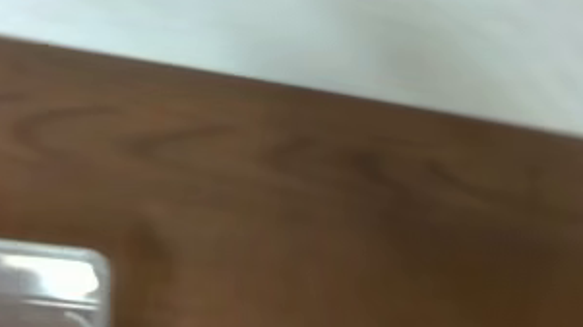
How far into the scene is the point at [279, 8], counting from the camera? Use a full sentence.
Relative to the camera, the point at [279, 8] sits at a depth of 59.5 cm.
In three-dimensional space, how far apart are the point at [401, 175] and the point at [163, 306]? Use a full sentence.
The estimated distance from the point at [163, 306] to the point at [401, 175] is 26.9 cm.
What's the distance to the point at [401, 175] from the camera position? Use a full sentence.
In this image, the depth of the point at [401, 175] is roughly 64.7 cm.
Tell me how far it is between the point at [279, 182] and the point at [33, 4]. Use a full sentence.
The 3D distance between the point at [279, 182] and the point at [33, 4] comes to 28.6 cm.
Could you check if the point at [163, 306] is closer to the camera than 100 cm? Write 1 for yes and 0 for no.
1
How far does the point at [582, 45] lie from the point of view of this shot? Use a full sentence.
The point at [582, 45] appears at a camera distance of 58.7 cm.
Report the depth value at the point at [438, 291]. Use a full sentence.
The point at [438, 291] sits 58.4 cm from the camera.
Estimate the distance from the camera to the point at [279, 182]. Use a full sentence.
The z-distance from the camera to the point at [279, 182] is 62.7 cm.
